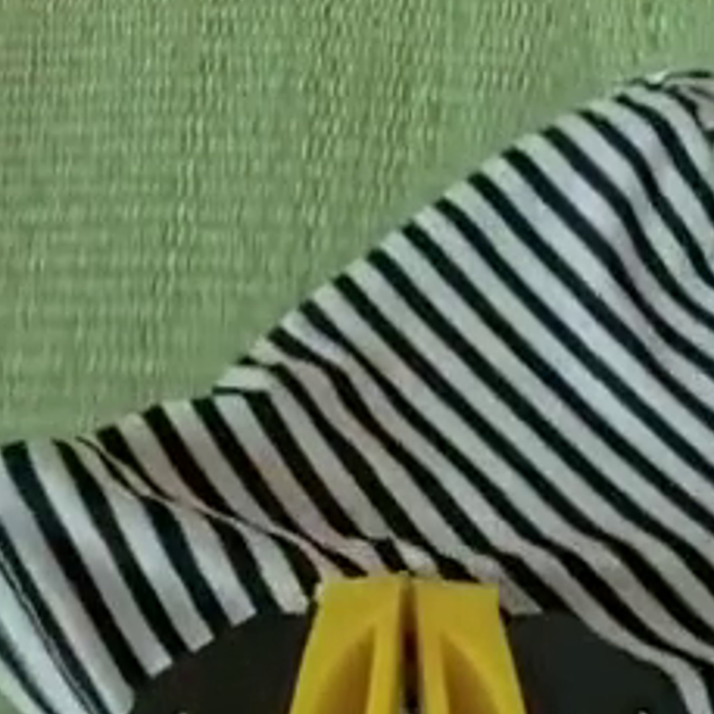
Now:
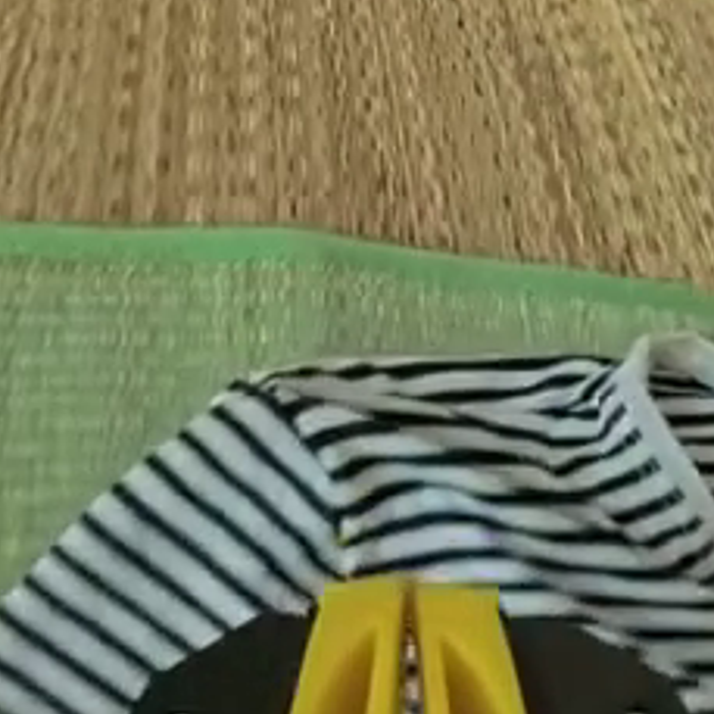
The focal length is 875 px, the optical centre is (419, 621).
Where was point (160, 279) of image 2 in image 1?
out of view
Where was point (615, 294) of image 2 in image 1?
out of view
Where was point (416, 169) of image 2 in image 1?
out of view
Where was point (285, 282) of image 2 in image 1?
out of view
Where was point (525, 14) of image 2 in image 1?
out of view
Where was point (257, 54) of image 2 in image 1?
out of view
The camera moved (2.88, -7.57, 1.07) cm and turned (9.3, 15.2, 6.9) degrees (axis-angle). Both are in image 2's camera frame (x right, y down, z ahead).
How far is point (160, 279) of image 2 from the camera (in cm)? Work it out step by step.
Match in image 1: out of view, so can't triangulate
Depth by eye ≈ 22.2 cm
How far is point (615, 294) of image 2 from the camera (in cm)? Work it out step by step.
Match in image 1: out of view, so can't triangulate
Depth by eye ≈ 27.2 cm
